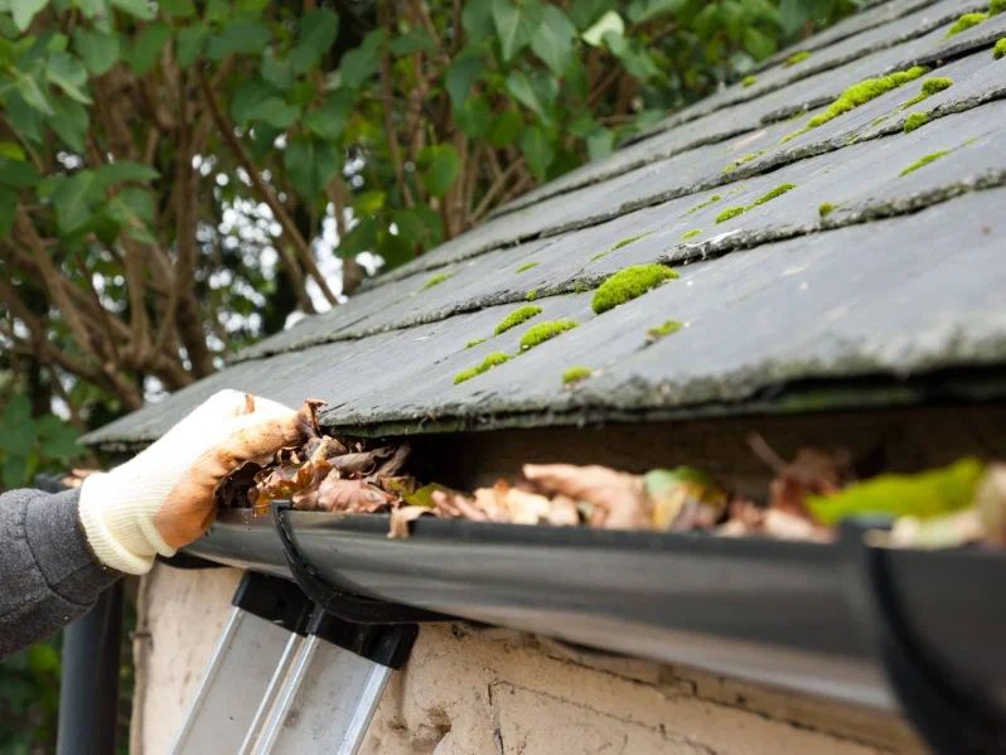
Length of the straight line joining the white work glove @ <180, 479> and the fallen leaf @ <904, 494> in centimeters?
64.5

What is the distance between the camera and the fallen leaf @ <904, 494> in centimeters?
77.6

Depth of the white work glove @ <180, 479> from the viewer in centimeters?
124.8

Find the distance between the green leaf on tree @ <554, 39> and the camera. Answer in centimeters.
196.1

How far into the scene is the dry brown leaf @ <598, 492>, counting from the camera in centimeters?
92.3

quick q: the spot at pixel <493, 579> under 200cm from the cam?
yes

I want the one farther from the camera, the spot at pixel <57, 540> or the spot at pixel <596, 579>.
spot at pixel <57, 540>

